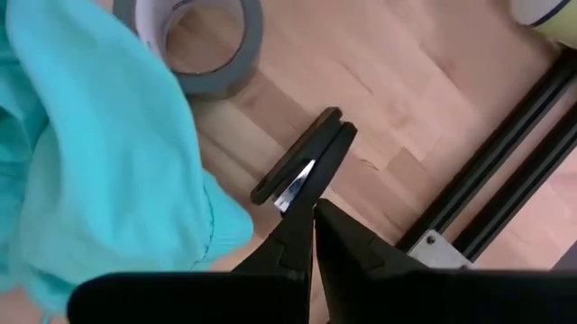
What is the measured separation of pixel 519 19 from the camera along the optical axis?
0.299 meters

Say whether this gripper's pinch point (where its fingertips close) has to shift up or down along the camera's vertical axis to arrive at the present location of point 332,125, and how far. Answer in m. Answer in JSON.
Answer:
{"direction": "up", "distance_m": 0.055}

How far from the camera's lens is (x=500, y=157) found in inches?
12.25

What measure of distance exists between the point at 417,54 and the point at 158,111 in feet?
0.857

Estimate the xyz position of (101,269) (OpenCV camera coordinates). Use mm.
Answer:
(-136, 77, 211)

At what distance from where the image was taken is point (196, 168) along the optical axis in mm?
212

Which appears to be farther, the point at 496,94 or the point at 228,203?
the point at 496,94

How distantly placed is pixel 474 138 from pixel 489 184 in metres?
0.054

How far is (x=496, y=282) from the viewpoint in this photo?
34mm

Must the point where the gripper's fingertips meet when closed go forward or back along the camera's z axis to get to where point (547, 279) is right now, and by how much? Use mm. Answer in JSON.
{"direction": "back", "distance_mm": 75}

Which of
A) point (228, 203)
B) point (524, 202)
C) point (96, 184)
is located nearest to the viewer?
point (96, 184)

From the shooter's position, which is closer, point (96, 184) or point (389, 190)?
point (96, 184)

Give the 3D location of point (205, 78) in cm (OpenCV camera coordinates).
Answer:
(-6.6, -6.7, 23.0)

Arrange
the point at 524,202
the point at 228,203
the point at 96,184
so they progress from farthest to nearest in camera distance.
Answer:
the point at 524,202 > the point at 228,203 > the point at 96,184

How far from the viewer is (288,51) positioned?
28.9cm

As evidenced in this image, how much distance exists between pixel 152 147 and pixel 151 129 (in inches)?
0.50

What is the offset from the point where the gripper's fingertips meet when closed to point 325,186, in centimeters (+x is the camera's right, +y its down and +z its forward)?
(2.6, 0.4, 17.6)

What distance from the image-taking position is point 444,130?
1.051 ft

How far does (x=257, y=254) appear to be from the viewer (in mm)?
63

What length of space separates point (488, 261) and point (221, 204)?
1.006 ft

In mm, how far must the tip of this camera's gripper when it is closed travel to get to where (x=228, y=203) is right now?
152

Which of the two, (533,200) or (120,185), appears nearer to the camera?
(120,185)

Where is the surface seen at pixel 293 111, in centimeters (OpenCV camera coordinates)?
(0.5, -5.3, 29.7)

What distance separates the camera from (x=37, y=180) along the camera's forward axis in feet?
0.659

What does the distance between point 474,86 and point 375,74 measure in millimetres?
115

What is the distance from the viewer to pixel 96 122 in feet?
0.638

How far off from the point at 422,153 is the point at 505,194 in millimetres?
100
